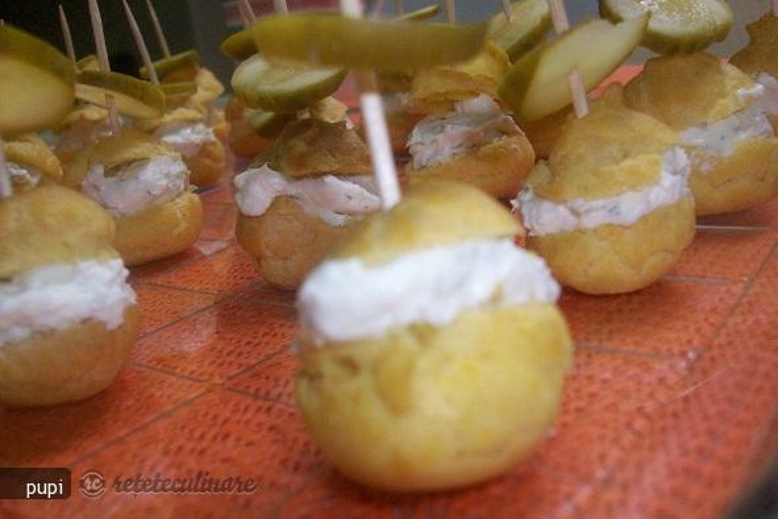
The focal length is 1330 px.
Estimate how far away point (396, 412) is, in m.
0.194
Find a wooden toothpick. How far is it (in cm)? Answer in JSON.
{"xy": [66, 34], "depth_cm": 36.8}
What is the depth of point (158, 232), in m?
0.350
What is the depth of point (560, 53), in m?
0.248
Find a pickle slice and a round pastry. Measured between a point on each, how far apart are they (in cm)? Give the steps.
Pickle slice: at (365, 41), depth ≈ 19.2 cm
Round pastry: at (431, 344), depth ≈ 19.5 cm
Gap in the image plane ≈ 4.5 cm
Depth gap = 19.5 - 19.2 = 0.3 cm
Total distance = √(gap in the image plane² + depth gap²) = √(4.5² + 0.3²) = 4.5 cm
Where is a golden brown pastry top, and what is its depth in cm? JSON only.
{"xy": [428, 223], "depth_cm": 19.9}
